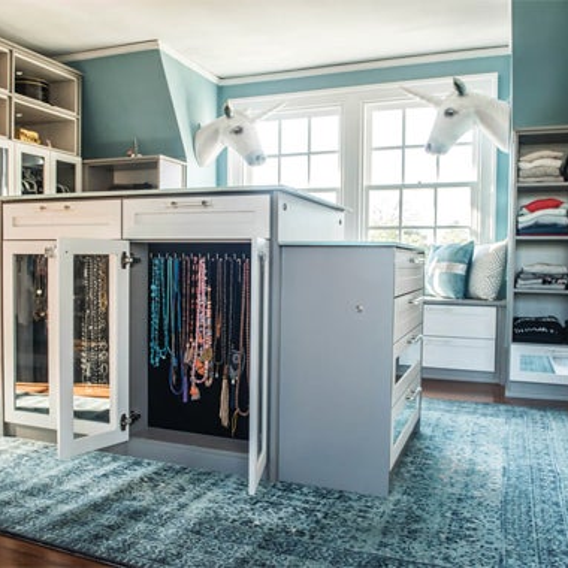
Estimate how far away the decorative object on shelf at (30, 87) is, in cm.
459.4
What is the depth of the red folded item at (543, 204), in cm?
368.0
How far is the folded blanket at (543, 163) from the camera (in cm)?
365.8
